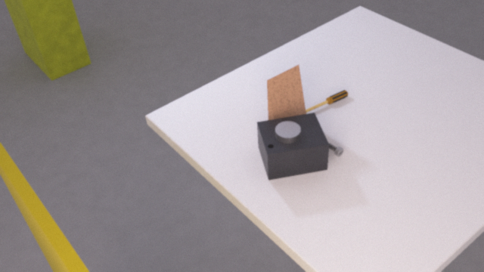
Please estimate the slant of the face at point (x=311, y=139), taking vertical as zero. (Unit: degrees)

90

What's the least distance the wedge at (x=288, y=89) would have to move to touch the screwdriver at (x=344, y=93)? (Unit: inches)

0.2

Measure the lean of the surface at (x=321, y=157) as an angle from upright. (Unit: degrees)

0

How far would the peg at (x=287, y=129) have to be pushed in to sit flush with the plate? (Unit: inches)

0.6

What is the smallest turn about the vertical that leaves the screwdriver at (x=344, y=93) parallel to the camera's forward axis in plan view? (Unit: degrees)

62

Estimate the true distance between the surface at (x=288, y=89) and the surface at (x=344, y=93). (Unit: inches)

6.9

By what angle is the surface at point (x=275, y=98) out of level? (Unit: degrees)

77

